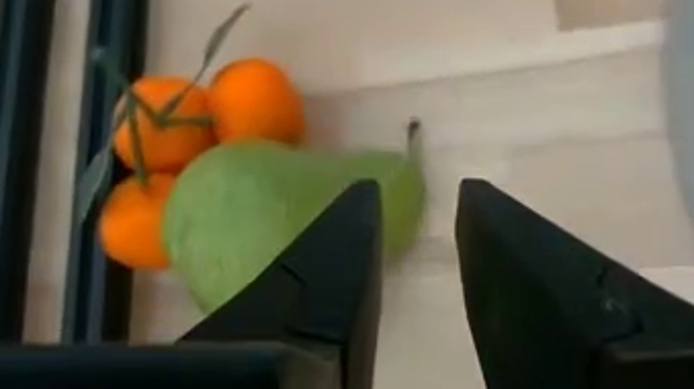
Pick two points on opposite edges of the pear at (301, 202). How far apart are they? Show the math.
Real size: about 10.2 cm
Edges: (163, 243), (419, 168)
Apparent size = sqrt((419 - 163)^2 + (243 - 168)^2) = 267 px
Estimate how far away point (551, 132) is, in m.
0.265
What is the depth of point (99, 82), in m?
0.312
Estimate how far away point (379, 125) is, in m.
0.284
